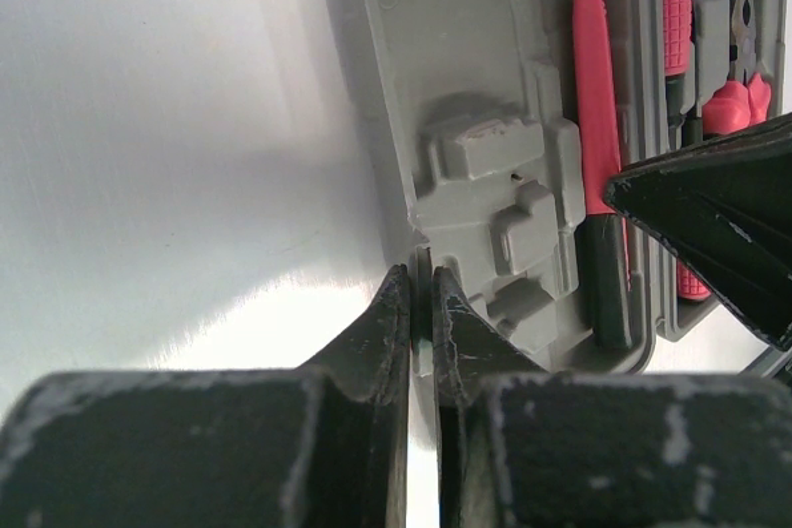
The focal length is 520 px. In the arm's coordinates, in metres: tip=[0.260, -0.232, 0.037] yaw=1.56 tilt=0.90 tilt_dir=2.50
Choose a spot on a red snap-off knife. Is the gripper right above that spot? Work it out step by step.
Red snap-off knife: at (602, 249)
Where the gripper would land: (369, 260)
Gap right in the image ≈ 0.103 m
Gap up in the image ≈ -0.009 m (measured in the arm's xy plane; from this camera angle, the point appears above the landing spot)
Image right, in the arm's axes = (cos(yaw), sin(yaw)) = (cos(1.56), sin(1.56)) = (0.011, 1.000)
Image up, in the arm's axes = (-sin(yaw), cos(yaw)) = (-1.000, 0.011)
Move = gap right × image right + gap up × image up = 0.103 × (0.011, 1.000) + (-0.009) × (-1.000, 0.011) = (0.010, 0.103) m
Target = tip + move = (0.260, -0.232) + (0.010, 0.103) = (0.270, -0.129) m
Length of the move = √(0.010² + 0.103²) = 0.103 m
Lined up (within 0.02 m)? 0.103 ≥ 0.02, so no
